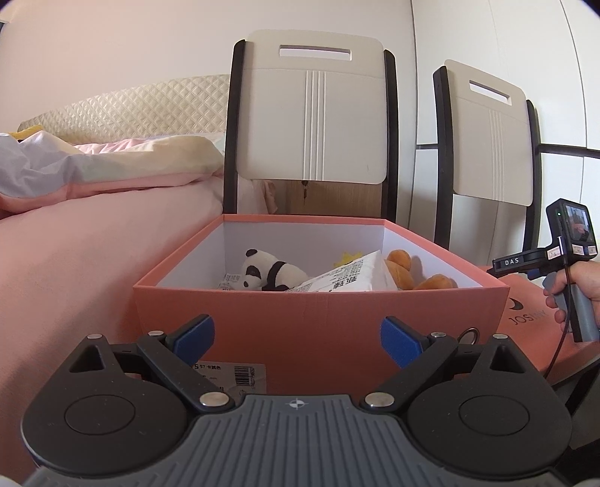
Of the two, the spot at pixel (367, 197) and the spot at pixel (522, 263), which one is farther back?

The spot at pixel (367, 197)

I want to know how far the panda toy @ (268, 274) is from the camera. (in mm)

403 millimeters

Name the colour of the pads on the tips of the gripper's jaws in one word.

Blue

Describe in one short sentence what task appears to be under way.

Someone seems to be using a gripper to handle soft toys and packets in an open box.

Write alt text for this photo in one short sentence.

A gripper faces an open salmon box holding a panda toy and other items, beside a bed and two chairs.

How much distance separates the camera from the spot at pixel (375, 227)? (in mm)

491 millimeters

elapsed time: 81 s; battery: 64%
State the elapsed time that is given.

81 s

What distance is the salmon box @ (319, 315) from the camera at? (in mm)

177 millimeters

